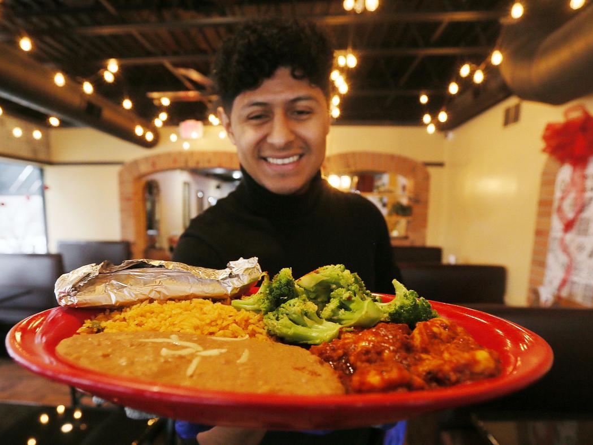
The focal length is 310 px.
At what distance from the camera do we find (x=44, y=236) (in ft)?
23.8

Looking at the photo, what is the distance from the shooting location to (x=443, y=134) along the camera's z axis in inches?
246

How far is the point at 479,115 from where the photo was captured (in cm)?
481

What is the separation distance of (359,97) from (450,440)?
5566mm

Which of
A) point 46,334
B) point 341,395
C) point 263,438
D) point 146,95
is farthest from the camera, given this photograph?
point 146,95

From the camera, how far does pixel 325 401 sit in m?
0.45

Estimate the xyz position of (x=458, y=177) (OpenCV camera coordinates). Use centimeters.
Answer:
(293, -82, 560)

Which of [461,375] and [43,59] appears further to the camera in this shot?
[43,59]

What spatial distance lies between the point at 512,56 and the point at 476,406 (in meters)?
3.13

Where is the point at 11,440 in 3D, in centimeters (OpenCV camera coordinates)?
(-156, 119, 171)

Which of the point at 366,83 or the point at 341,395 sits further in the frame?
the point at 366,83

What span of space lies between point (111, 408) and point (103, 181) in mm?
6172

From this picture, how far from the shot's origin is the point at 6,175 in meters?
6.16

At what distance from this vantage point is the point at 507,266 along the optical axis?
3859 millimetres

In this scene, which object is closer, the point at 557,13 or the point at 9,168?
the point at 557,13

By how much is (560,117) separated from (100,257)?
708 centimetres

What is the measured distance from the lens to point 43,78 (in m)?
3.56

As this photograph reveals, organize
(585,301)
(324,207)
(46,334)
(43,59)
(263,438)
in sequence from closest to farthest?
(46,334)
(263,438)
(324,207)
(585,301)
(43,59)

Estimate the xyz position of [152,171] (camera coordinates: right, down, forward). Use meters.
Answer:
(-3.21, -1.15, 6.95)

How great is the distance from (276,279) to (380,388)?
47 centimetres

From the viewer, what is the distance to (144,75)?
5.53 m

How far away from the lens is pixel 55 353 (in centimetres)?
64

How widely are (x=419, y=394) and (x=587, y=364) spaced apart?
7.76 feet
